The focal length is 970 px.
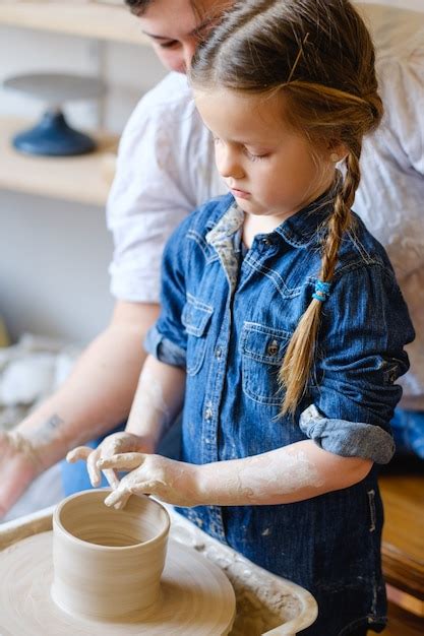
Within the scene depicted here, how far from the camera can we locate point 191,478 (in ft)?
3.47

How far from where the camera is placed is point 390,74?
50.8 inches

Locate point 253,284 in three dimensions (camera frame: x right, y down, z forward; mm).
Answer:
(47, -38, 1106)

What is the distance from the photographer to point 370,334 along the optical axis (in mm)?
1024

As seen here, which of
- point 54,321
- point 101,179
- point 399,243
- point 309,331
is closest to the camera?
point 309,331

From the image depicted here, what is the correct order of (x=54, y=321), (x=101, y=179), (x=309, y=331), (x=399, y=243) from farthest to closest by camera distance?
(x=54, y=321) → (x=101, y=179) → (x=399, y=243) → (x=309, y=331)

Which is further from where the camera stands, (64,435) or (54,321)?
(54,321)

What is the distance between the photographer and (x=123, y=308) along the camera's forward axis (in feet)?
5.06

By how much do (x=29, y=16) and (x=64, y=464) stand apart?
0.96 metres

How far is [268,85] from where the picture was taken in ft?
3.12

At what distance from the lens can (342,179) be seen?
1.08m

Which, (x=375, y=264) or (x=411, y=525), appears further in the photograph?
(x=411, y=525)

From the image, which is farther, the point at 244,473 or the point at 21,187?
the point at 21,187

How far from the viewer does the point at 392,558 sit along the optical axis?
134 centimetres

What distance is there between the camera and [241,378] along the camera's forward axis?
1.12 m

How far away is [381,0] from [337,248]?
3.01 feet

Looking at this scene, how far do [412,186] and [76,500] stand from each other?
61cm

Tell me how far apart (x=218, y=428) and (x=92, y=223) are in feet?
4.60

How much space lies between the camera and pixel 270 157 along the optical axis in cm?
99

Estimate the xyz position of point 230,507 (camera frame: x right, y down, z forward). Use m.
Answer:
(0.02, 0.23, 1.17)

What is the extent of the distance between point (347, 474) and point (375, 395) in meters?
0.09

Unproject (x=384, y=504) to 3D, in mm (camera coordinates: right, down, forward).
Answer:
(251, 271, 1415)

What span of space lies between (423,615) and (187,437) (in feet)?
1.47
